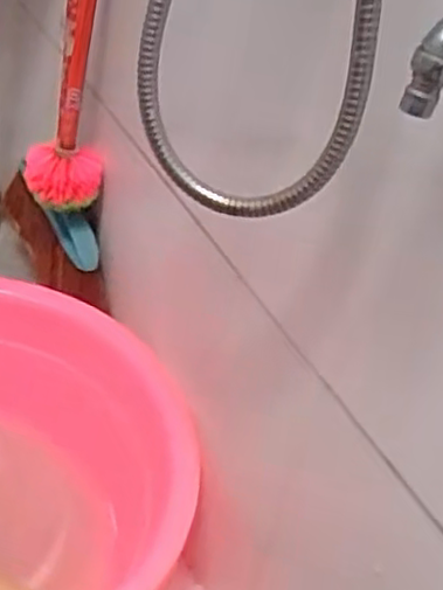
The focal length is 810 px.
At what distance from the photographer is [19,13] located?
1060 millimetres

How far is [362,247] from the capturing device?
0.59 meters

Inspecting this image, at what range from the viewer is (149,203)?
0.95m

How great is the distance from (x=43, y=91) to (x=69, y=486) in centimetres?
54.9

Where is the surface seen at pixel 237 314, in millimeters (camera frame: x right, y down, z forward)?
(13, 17, 720)

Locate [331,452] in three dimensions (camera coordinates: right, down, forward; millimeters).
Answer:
(83, 122, 655)

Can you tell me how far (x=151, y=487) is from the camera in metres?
0.93

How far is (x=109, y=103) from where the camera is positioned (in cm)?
92.8

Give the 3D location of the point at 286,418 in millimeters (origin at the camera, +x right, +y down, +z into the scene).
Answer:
(52, 101, 687)

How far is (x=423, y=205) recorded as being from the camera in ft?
1.78

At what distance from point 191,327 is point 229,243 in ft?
0.39

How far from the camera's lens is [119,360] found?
944 mm

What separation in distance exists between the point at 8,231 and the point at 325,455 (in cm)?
84.4

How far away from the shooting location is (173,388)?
0.94 metres

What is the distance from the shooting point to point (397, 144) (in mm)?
517

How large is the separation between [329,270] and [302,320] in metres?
0.06

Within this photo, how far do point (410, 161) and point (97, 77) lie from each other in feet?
1.70

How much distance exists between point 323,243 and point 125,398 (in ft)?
1.34
